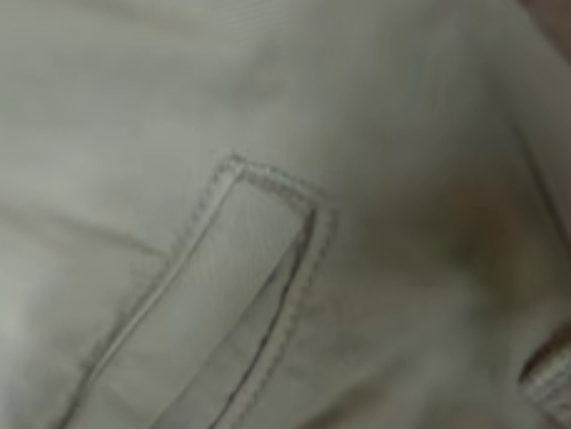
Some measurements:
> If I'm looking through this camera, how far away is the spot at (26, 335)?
Approximately 6.2 inches
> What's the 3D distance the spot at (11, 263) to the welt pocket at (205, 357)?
Approximately 1.7 inches
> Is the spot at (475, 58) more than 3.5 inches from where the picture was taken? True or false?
True
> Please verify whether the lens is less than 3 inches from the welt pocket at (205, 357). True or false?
False
